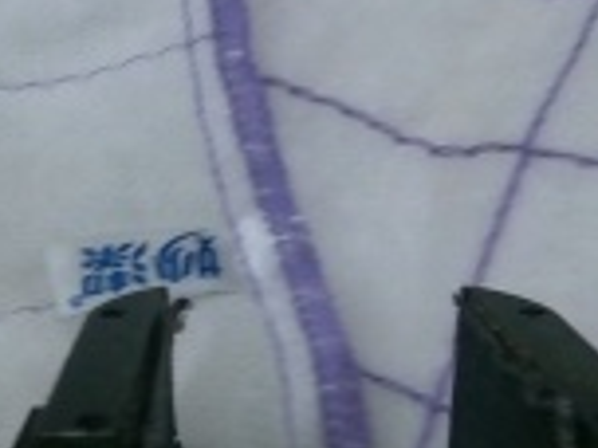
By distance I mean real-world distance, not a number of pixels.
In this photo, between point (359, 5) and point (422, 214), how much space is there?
48 mm

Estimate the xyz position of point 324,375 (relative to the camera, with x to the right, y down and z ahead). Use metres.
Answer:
(0.004, 0.023, 0.127)

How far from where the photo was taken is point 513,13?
0.557ft

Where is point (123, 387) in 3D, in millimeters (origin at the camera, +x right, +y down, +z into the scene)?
(-16, 15, 75)

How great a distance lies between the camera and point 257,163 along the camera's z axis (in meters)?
0.145

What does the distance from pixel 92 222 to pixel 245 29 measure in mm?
51

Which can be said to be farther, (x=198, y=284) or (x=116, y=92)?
(x=116, y=92)

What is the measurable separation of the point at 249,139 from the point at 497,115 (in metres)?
0.045

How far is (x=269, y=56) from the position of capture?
16.2cm

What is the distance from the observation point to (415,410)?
12.9cm

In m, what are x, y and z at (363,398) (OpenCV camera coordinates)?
(0.010, 0.027, 0.128)

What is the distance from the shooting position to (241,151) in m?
0.146

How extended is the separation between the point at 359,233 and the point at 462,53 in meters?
0.044

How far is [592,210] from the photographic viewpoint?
14.5cm

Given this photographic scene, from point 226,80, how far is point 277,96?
0.010m

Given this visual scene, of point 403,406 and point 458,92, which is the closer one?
point 403,406

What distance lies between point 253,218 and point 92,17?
54 mm

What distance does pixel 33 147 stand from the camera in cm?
14.7

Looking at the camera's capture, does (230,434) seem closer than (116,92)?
Yes

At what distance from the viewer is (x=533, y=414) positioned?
3.07 inches

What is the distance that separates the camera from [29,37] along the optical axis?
6.28 inches
